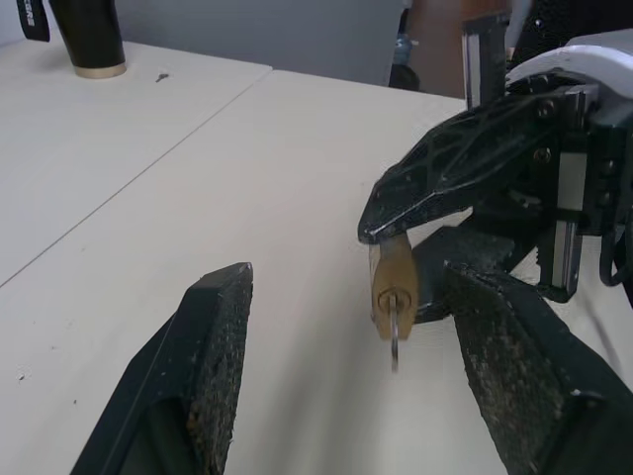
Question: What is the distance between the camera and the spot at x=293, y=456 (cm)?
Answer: Around 17.1 centimeters.

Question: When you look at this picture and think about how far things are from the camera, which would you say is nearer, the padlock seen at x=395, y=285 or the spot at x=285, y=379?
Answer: The padlock seen at x=395, y=285 is nearer.

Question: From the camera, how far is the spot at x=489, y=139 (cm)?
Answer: 11.0 centimeters.

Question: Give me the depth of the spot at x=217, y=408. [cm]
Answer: It's about 6.9 centimeters away.

